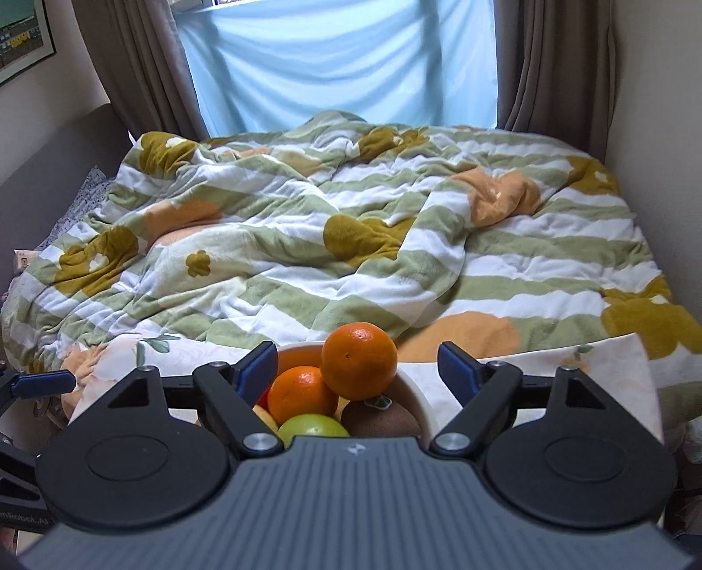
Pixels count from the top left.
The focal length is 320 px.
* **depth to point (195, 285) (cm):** 64.8
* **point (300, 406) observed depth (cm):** 22.4
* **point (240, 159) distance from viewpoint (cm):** 81.0
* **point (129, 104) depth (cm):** 108.1
